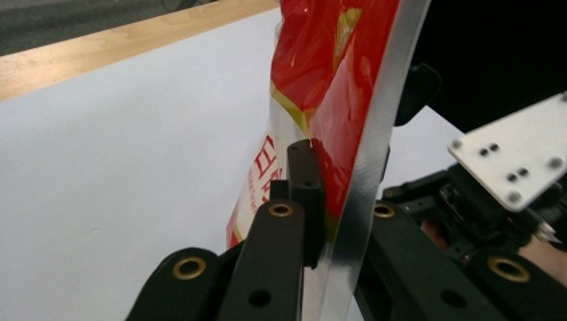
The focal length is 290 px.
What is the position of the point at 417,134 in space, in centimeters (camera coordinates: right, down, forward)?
(22.1, -4.3, 47.6)

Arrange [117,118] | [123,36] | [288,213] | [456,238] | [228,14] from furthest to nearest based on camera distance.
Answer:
1. [228,14]
2. [123,36]
3. [117,118]
4. [456,238]
5. [288,213]

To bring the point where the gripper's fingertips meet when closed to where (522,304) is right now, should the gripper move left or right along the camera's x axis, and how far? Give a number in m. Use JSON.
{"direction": "right", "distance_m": 0.032}

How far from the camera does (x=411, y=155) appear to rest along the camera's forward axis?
0.44 meters

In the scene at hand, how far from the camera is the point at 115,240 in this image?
0.25 meters

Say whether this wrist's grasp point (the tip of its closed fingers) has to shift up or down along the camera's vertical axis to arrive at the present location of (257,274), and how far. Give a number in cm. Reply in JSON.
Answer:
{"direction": "down", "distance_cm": 2.0}

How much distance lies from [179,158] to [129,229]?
87mm

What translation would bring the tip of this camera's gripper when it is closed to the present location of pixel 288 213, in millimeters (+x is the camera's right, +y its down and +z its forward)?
(-9, 11, -38)

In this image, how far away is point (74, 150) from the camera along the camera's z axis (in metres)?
0.28

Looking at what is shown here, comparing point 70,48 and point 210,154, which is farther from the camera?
point 70,48

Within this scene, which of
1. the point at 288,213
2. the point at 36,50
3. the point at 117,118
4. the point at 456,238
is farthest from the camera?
the point at 36,50

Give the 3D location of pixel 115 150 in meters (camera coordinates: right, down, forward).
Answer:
(-0.169, -0.010, 0.290)

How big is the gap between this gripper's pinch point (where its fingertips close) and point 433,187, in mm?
161

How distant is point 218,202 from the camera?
0.30 metres

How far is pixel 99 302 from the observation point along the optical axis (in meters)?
0.22

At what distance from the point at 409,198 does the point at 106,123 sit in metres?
0.30

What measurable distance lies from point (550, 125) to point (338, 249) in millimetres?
181

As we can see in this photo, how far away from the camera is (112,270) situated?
234mm

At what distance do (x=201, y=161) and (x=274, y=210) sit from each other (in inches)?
10.13

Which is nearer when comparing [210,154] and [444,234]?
[444,234]

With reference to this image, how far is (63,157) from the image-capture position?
26.9 cm

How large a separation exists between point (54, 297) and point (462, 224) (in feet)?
0.99

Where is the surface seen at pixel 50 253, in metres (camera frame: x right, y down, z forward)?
(-0.184, 0.073, 0.226)

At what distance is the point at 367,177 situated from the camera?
6.9cm

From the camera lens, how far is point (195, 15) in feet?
1.60

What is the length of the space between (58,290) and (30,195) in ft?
0.28

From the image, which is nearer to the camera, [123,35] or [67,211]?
[67,211]
